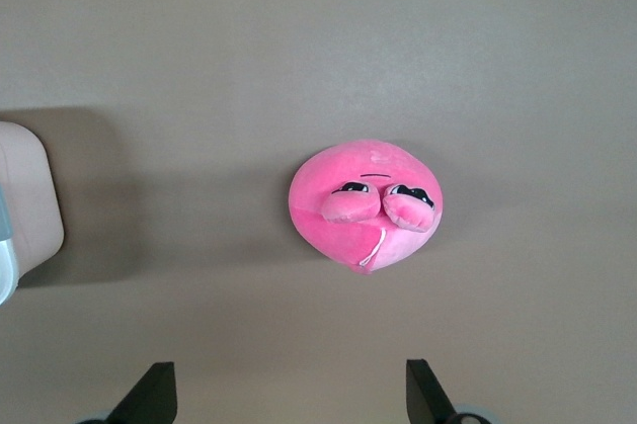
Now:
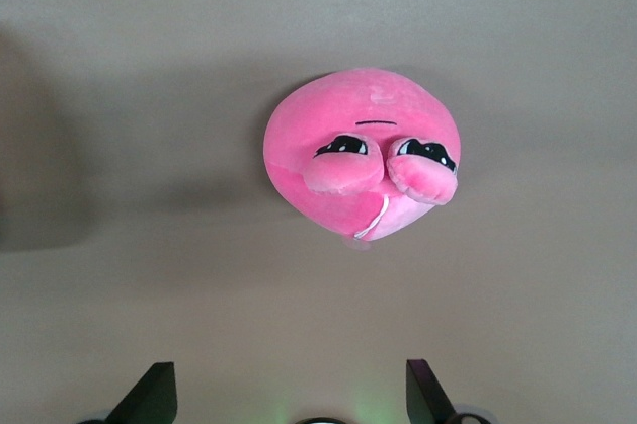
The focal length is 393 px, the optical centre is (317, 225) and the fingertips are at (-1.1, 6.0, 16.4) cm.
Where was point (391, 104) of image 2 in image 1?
[386, 163]
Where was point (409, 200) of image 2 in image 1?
[401, 232]
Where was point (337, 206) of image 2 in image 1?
[346, 237]
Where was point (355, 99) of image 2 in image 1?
[360, 159]
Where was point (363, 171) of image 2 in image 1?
[365, 202]
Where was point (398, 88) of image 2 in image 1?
[392, 153]
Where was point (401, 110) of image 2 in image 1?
[394, 168]
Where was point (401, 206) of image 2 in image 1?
[395, 238]
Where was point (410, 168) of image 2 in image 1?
[399, 203]
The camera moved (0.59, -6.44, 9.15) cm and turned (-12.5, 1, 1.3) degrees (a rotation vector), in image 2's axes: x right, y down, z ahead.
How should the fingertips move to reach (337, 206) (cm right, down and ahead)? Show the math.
Match in image 1: (346, 237)
Lens distortion: small
With the camera's turn undone = (346, 237) rotated by (12.5, -1, -1.3) degrees = (339, 150)
Disparity in y = 150 - 206 = -56 px
Pixels from centre = 150 - 225 = -75 px
Depth = (focal length * move down - pixels from centre * move ahead) / disparity = (393 * (-6.44) - (-75) * 9.15) / (-56) = (-2530.92 - (-686.25)) / (-56) = -1844.67 / (-56) = 32.9 cm
Right of the camera = (x - centre x) * depth / focal length = (337 - 317) * 32.9 / 393 = 1.7 cm
Down from the camera = (y - centre y) * depth / focal length = (206 - 225) * 32.9 / 393 = -1.6 cm
From the fingertips = (right, down, depth) - fingertips = (1.7, -1.6, 32.9) - (-1.1, 6.0, 16.4) = (2.8, -7.6, 16.5) cm
Is that point where the fingertips would close? no
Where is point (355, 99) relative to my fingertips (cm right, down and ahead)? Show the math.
Match in image 1: (360, 159)
Lens distortion: small
With the camera's turn undone = (360, 159) rotated by (12.5, -1, -1.3) degrees = (353, 65)
Disparity in y = 65 - 99 = -34 px
Pixels from centre = 65 - 225 = -160 px
Depth = (focal length * move down - pixels from centre * move ahead) / disparity = (393 * (-6.44) - (-160) * 9.15) / (-34) = (-2530.92 - (-1464)) / (-34) = -1066.92 / (-34) = 31.4 cm
Right of the camera = (x - centre x) * depth / focal length = (355 - 317) * 31.4 / 393 = 3.0 cm
Down from the camera = (y - centre y) * depth / focal length = (99 - 225) * 31.4 / 393 = -10.1 cm
From the fingertips = (right, down, depth) - fingertips = (3.0, -10.1, 31.4) - (-1.1, 6.0, 16.4) = (4.1, -16.1, 15.0) cm
Is that point where the fingertips would close? no
